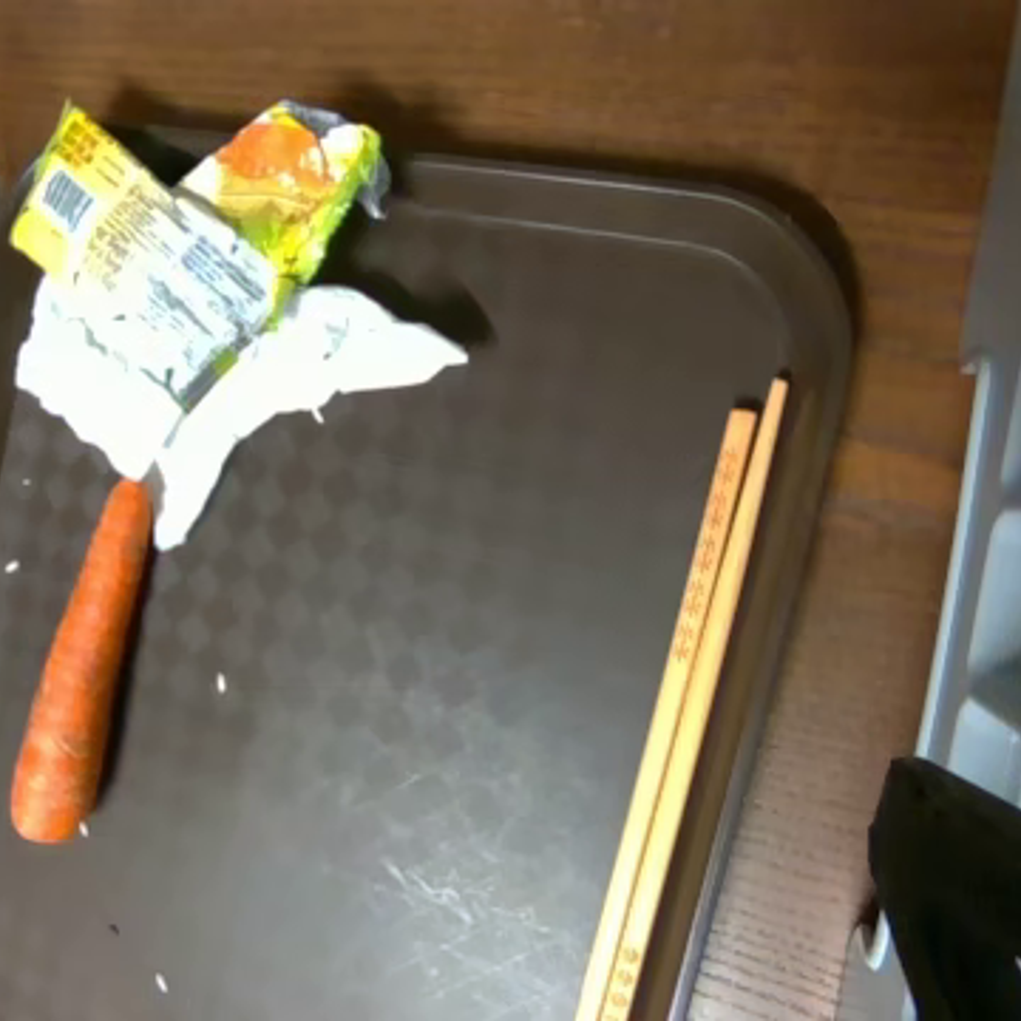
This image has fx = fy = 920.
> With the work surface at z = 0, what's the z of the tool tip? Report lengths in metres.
approx. 0.188 m
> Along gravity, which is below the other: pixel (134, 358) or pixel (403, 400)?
pixel (403, 400)
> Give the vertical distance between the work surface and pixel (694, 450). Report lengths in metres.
approx. 0.000 m
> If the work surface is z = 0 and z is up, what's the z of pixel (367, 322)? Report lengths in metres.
approx. 0.020 m
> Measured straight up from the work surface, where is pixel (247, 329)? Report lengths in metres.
approx. 0.028 m
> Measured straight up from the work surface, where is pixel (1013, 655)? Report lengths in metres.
approx. 0.063 m
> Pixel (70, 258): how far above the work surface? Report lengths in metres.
approx. 0.030 m
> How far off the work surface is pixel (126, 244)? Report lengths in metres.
approx. 0.033 m
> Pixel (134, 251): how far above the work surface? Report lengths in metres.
approx. 0.033 m
